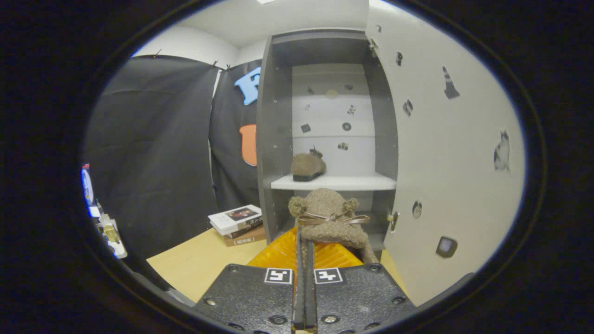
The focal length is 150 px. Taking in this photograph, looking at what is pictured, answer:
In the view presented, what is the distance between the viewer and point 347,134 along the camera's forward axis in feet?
1.909

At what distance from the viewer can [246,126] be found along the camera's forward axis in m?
0.927

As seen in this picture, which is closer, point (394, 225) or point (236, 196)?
point (394, 225)

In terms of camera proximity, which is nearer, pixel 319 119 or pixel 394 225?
pixel 394 225

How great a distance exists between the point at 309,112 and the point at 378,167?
0.389 m

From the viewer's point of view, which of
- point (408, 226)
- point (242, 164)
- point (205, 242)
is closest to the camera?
point (408, 226)

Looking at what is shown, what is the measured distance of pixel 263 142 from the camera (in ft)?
1.259

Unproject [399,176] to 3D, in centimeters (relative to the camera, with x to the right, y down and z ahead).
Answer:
(24.5, 2.1, 31.4)

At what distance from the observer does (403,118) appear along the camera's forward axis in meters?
0.266

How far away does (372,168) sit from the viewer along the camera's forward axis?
57.7 cm

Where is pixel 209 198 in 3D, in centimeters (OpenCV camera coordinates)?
(-68.9, 25.9, 94.7)

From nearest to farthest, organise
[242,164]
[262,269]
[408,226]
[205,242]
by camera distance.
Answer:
[262,269]
[408,226]
[205,242]
[242,164]

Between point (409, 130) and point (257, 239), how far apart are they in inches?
28.54

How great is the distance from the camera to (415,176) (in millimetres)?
240

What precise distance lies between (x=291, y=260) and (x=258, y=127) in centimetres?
35.3

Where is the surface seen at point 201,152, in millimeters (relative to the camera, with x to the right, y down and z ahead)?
(-716, -134, 894)

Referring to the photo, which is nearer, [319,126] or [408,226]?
[408,226]

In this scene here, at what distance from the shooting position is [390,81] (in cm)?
27.7

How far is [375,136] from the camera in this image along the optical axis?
0.553 meters

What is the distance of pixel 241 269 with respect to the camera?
6.1cm

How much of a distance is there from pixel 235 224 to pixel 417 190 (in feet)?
2.094

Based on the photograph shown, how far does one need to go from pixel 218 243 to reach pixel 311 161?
60.2 cm

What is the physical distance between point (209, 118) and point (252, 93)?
1.314 feet
